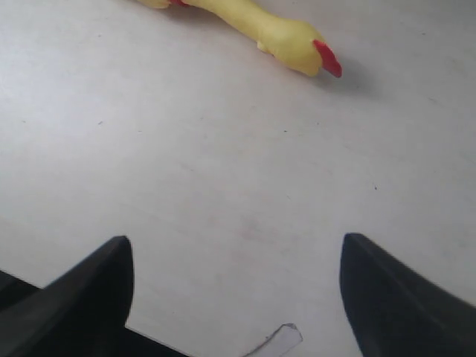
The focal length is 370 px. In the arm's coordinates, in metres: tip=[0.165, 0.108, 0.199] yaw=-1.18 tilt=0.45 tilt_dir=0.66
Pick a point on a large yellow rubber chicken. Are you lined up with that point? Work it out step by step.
Large yellow rubber chicken: at (293, 41)
Where the gripper would land: (260, 217)
Gap right in the image: about 0.025 m
Gap up in the image: about 0.143 m
Image right, in the arm's axes = (cos(yaw), sin(yaw)) = (cos(-1.18), sin(-1.18)) = (0.381, -0.925)
Image up, in the arm's axes = (-sin(yaw), cos(yaw)) = (0.925, 0.381)
Move = gap right * image right + gap up * image up = 0.025 * (0.381, -0.925) + 0.143 * (0.925, 0.381) = (0.142, 0.031) m
Goal = tip + move = (0.165, 0.108) + (0.142, 0.031) = (0.307, 0.139) m
Length of the move = sqrt(0.142^2 + 0.031^2) = 0.145 m
Lined up (within 0.02 m)? 0.145 >= 0.02, so no
